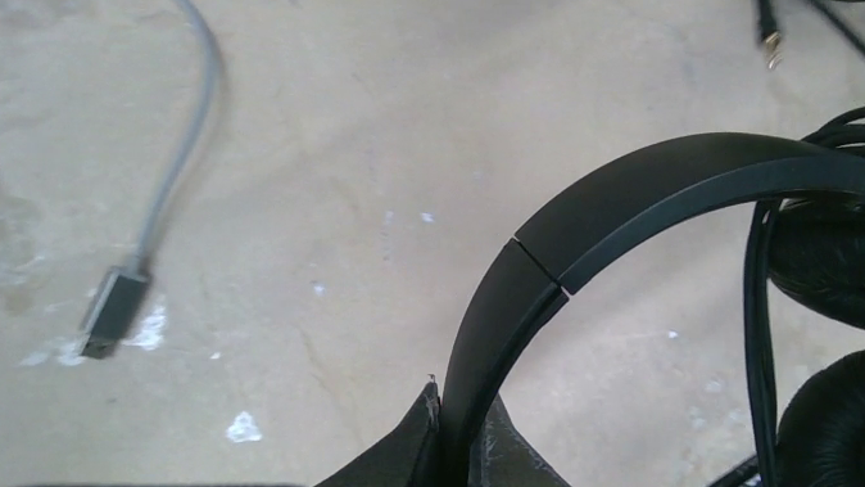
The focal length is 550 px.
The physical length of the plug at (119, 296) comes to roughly 0.05 m.
